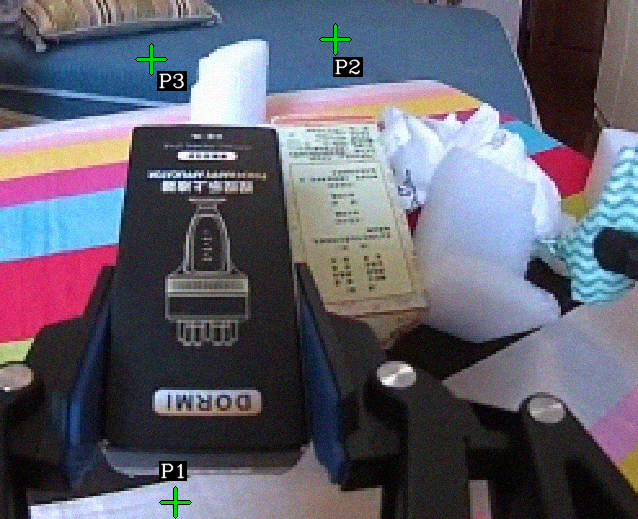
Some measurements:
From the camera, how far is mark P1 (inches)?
6.4 inches
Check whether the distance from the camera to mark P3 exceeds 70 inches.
No
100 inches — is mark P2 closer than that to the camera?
Yes
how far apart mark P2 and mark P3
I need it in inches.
20.5 inches
